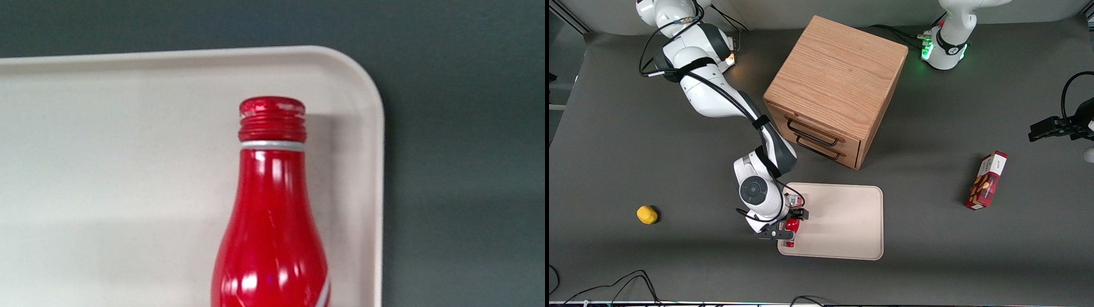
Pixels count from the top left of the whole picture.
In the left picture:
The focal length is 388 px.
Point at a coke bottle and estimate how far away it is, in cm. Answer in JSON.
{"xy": [271, 300], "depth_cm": 15.1}
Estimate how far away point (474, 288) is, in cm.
19.7
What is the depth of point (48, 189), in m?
0.212
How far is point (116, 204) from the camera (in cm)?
20.9
